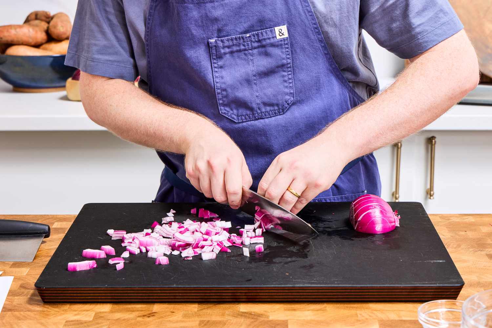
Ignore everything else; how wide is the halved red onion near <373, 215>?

The width of the halved red onion near <373, 215> is 6.3 centimeters.

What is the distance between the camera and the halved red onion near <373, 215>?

The halved red onion near <373, 215> sits 101.1 centimeters from the camera.

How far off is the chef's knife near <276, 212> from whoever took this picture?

Along the camera's viewing axis, the chef's knife near <276, 212> is 101.9 centimeters out.

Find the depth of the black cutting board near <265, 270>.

In camera coordinates, the black cutting board near <265, 270> has a depth of 93.7 centimeters.

